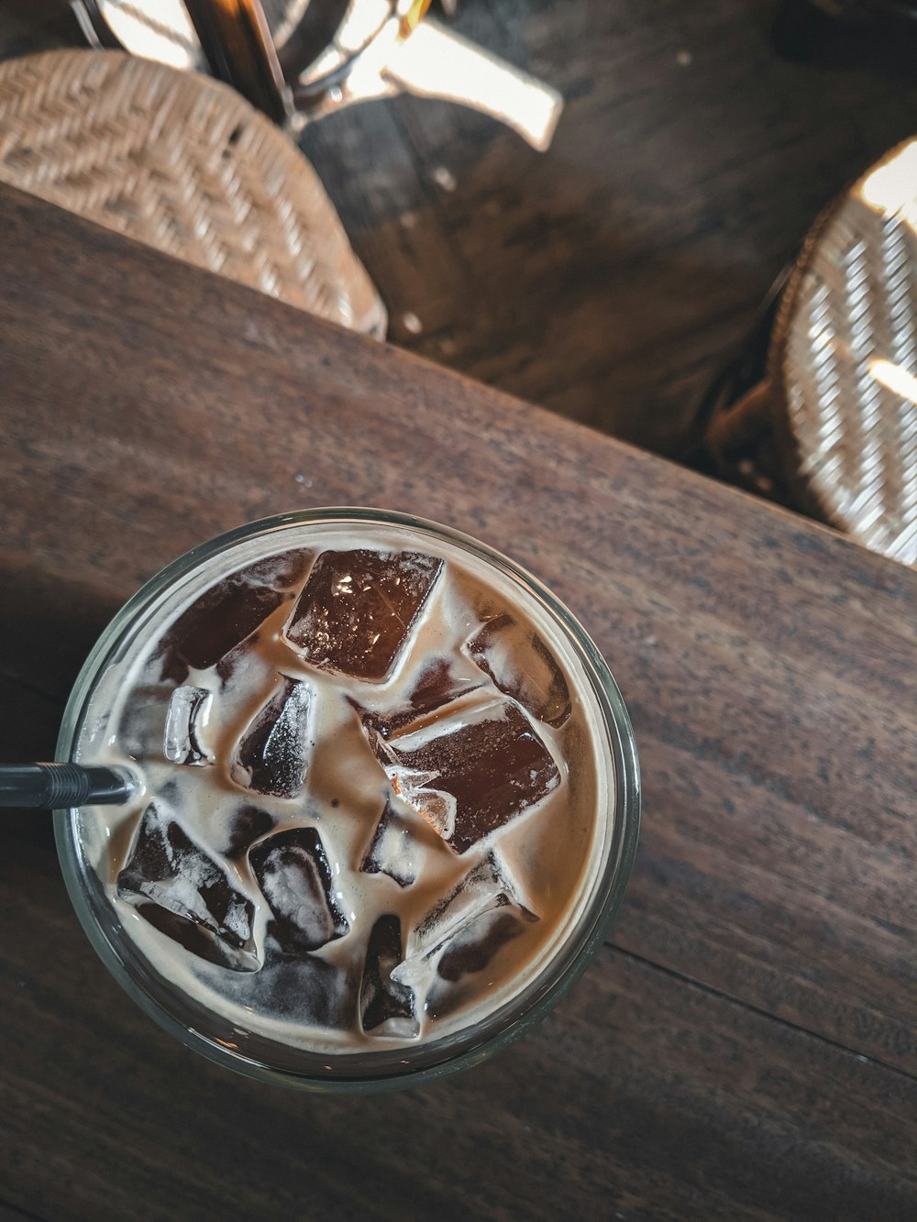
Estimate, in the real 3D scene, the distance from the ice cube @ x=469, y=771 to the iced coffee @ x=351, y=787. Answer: 17mm
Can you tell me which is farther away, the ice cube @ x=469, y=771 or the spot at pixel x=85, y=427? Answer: the spot at pixel x=85, y=427
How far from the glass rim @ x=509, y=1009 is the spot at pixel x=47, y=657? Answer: 97mm
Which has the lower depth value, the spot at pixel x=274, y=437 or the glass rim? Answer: the glass rim
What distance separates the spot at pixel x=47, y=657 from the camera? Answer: 231mm
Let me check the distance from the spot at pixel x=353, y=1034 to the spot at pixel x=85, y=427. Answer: 112mm
